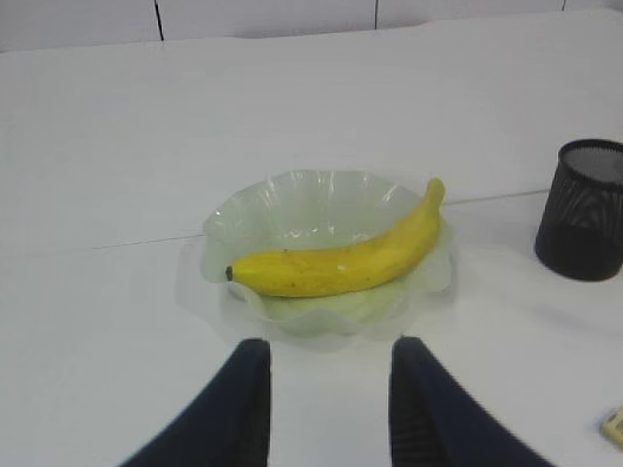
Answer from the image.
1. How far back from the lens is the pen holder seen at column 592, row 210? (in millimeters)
roughly 492 mm
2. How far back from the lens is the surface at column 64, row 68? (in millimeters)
roughly 930 mm
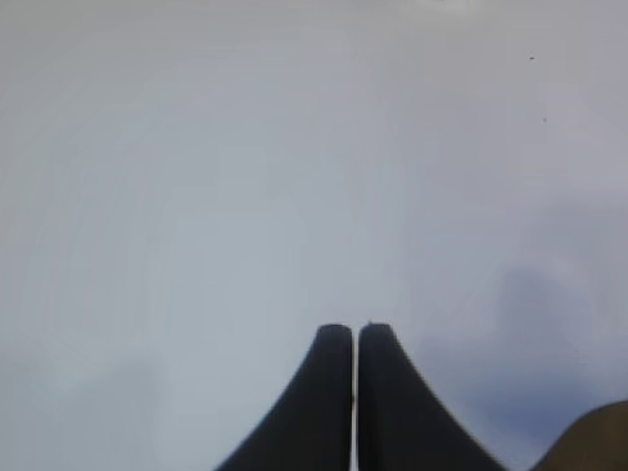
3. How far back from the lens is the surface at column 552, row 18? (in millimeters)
roughly 378 mm
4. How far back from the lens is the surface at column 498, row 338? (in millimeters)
roughly 310 mm
